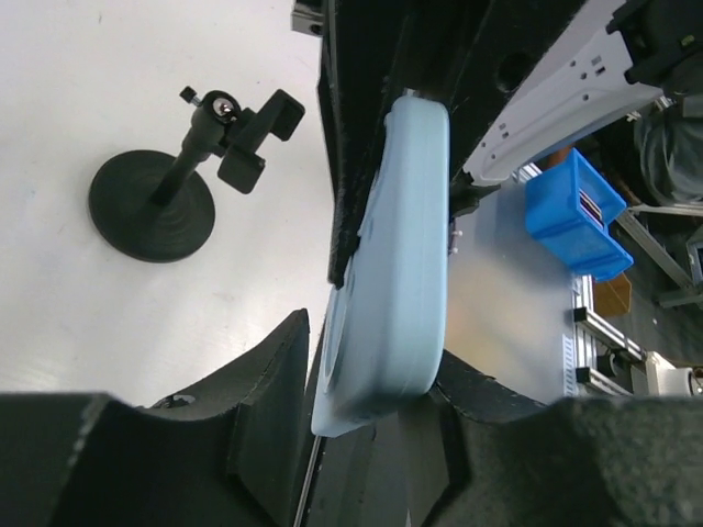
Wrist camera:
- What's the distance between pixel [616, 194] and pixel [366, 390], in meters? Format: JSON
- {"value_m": 0.999}
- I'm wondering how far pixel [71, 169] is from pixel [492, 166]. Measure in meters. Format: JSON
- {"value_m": 0.426}
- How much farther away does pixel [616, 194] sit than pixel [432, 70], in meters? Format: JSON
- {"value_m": 0.791}
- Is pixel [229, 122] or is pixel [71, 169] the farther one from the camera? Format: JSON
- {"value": "pixel [71, 169]"}
